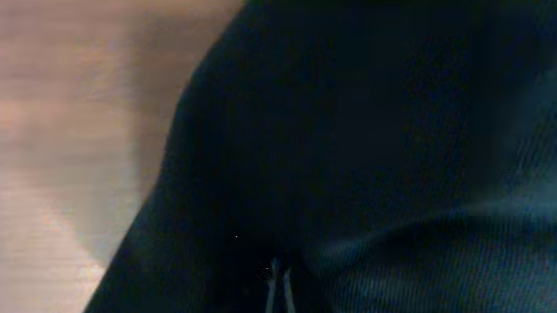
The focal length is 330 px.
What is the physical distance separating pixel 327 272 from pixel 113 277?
67mm

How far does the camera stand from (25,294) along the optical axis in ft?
0.339

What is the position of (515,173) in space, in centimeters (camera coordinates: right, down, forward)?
(7.0, 0.5, 9.8)

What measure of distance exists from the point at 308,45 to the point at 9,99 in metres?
0.082

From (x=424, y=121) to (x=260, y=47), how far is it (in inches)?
2.02

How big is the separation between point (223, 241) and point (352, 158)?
47mm

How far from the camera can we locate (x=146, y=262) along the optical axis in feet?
0.329

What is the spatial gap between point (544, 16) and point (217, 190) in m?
0.099

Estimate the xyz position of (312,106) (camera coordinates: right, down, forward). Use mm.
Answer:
(10, -14, 95)

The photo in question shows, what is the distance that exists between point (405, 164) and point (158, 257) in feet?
0.259

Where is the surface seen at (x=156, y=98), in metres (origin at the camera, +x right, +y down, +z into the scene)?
(-0.032, -0.015, 0.088)

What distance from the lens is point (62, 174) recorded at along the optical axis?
3.67 inches

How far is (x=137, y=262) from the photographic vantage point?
100 mm

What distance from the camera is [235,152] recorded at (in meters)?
0.098

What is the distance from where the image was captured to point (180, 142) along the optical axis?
0.093 m

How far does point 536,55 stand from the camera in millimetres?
89

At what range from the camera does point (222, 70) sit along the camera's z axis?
8.9 cm

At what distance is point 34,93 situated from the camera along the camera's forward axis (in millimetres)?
87
